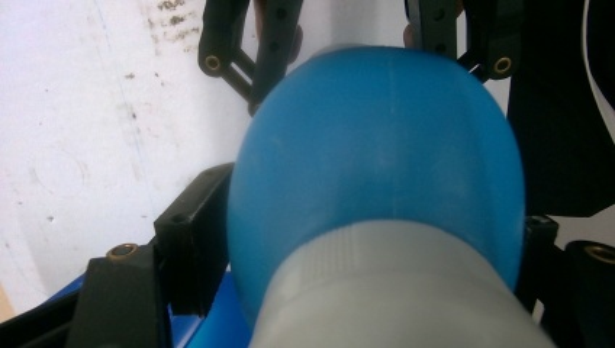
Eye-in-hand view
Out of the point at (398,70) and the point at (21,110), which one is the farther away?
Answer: point at (21,110)
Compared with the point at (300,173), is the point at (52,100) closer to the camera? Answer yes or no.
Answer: no
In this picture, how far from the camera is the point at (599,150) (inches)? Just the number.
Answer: 11.9
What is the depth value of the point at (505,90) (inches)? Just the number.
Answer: 8.8
